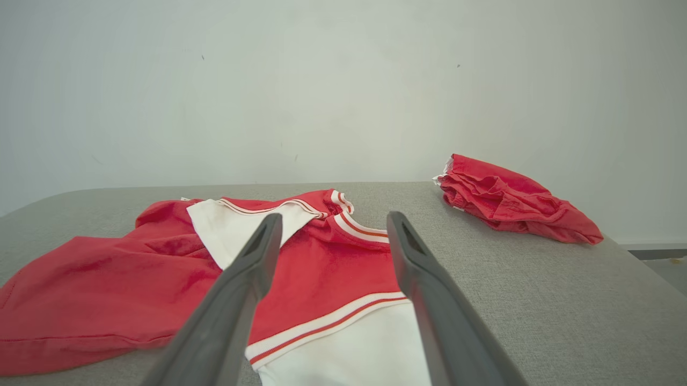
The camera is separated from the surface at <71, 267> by 244 mm.
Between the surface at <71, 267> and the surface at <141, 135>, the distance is 573 mm.
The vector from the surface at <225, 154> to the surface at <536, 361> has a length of 729 mm.
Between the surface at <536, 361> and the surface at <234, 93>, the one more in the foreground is the surface at <536, 361>.
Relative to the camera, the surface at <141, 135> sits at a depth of 680 mm.
